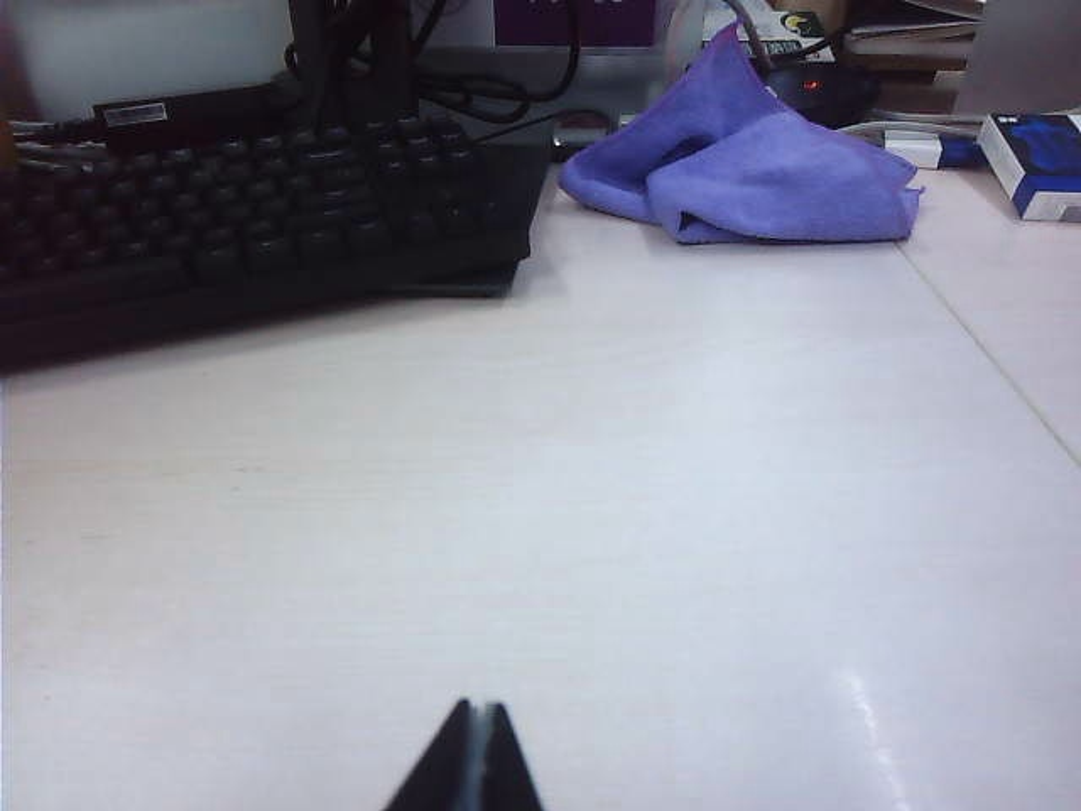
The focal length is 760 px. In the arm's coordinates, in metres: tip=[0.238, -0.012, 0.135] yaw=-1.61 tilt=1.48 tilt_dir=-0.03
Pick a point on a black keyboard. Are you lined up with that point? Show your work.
Black keyboard: pixel (237, 220)
Going straight down, the gripper lands: below the picture
Error right in the picture ~ -0.155 m
Error up in the picture ~ 0.309 m
Picture right, in the arm's axes = (cos(yaw), sin(yaw)) = (cos(-1.61), sin(-1.61)) = (-0.039, -0.999)
Picture up, in the arm's axes = (-sin(yaw), cos(yaw)) = (0.999, -0.039)
Move = error right * picture right + error up * picture up = -0.155 * (-0.039, -0.999) + 0.309 * (0.999, -0.039) = (0.315, 0.143) m
New position = tip + move = (0.238, -0.012) + (0.315, 0.143) = (0.553, 0.131) m
Distance to move = sqrt(0.315**2 + 0.143**2) = 0.346 m
Lined up (within 0.02 m)? 0.346 >= 0.02, so no
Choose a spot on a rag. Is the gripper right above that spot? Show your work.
Rag: pixel (744, 161)
Going straight down, the gripper lands: below the picture
Error right in the picture ~ 0.119 m
Error up in the picture ~ 0.428 m
Picture right, in the arm's axes = (cos(yaw), sin(yaw)) = (cos(-1.61), sin(-1.61)) = (-0.039, -0.999)
Picture up, in the arm's axes = (-sin(yaw), cos(yaw)) = (0.999, -0.039)
Move = error right * picture right + error up * picture up = 0.119 * (-0.039, -0.999) + 0.428 * (0.999, -0.039) = (0.423, -0.136) m
New position = tip + move = (0.238, -0.012) + (0.423, -0.136) = (0.661, -0.148) m
Distance to move = sqrt(0.423**2 + (-0.136)**2) = 0.444 m
Lined up (within 0.02 m)? 0.444 >= 0.02, so no
